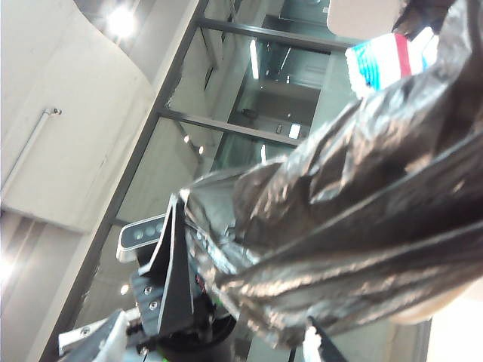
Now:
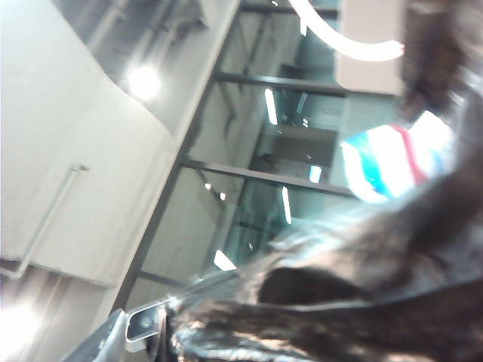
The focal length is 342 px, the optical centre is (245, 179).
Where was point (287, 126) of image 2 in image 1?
[269, 81]
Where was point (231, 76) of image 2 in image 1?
[213, 22]
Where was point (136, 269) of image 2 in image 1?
[111, 217]
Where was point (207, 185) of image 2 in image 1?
[185, 138]
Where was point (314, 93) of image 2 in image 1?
[299, 48]
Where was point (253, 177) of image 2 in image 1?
[232, 131]
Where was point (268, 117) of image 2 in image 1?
[250, 70]
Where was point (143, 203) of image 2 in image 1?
[118, 151]
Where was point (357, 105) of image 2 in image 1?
[340, 64]
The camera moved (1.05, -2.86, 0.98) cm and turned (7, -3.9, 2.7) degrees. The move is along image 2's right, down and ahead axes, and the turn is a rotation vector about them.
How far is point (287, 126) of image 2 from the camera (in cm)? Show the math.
In image 1: (269, 81)
Lens distortion: small
Corrected for the turn = (269, 81) rotated by (-7, 3.9, -2.7) degrees = (288, 123)
Disparity in y = 123 - 126 = -3 px, too small to triangulate
Depth ~ 339.4 cm
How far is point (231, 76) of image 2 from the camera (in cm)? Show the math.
In image 1: (213, 22)
Lens distortion: small
Corrected for the turn = (213, 22) rotated by (-7, 3.9, -2.7) degrees = (231, 72)
Disparity in y = 72 - 76 = -4 px, too small to triangulate
Depth ~ 369.4 cm
